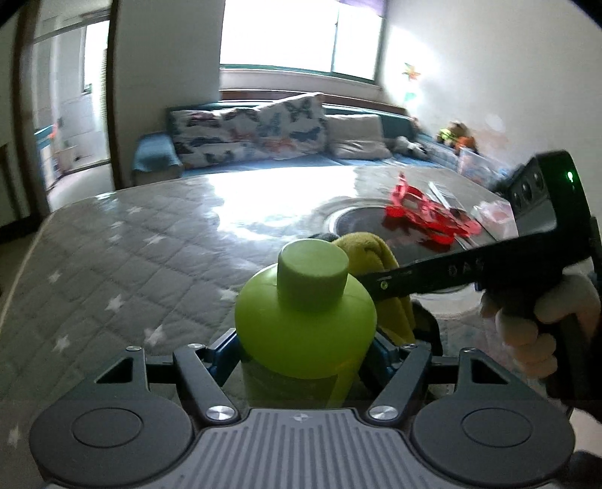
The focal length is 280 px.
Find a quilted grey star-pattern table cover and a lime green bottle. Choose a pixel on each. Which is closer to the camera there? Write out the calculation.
Quilted grey star-pattern table cover: pixel (149, 267), depth ~ 29.4 cm
Lime green bottle: pixel (304, 318), depth ~ 10.8 cm
Comparison: 10.8 < 29.4
Closer: lime green bottle
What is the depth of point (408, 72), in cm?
227.7
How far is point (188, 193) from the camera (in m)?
0.46
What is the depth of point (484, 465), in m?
0.04
